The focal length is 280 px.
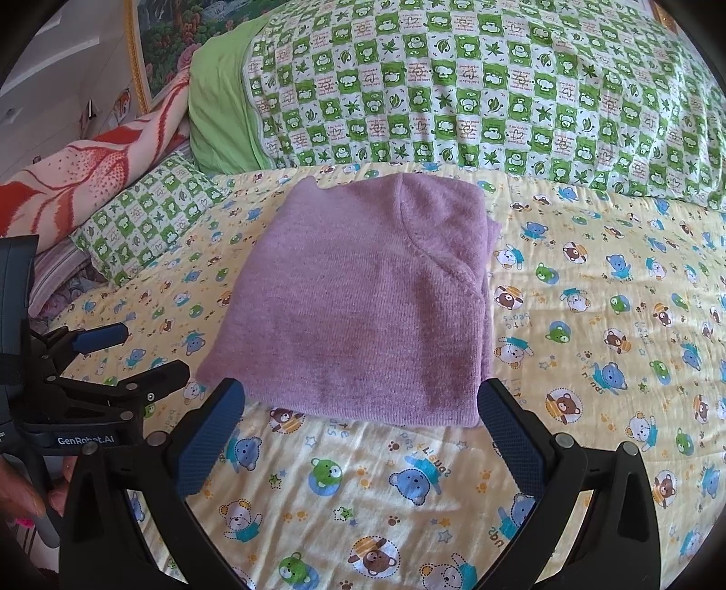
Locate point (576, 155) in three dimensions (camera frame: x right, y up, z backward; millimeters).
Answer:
(341, 225, -295)

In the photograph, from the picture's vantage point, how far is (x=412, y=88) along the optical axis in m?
0.339

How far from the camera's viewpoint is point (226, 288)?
34.4 cm

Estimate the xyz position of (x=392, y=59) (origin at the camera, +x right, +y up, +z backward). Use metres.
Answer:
(0.051, 0.372, -0.313)

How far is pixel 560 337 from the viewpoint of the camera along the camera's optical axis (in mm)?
199

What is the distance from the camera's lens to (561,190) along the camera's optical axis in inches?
12.72

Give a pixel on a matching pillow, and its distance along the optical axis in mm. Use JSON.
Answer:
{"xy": [150, 218], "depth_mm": 450}

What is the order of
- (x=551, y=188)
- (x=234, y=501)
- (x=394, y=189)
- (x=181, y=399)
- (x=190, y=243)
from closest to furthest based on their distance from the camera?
1. (x=234, y=501)
2. (x=181, y=399)
3. (x=394, y=189)
4. (x=551, y=188)
5. (x=190, y=243)

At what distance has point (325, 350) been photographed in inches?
7.21

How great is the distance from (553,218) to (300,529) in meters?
0.413

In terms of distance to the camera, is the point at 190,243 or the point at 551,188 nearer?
the point at 551,188

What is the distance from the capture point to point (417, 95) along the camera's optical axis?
34.5cm

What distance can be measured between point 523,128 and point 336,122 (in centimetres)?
32.0

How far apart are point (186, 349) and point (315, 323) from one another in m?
0.187

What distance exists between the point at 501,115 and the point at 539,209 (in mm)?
160

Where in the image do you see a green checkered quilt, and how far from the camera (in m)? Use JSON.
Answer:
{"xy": [477, 91], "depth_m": 0.306}

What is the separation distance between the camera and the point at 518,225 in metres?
0.298

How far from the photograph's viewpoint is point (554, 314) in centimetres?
21.9

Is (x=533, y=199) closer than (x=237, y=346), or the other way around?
(x=237, y=346)
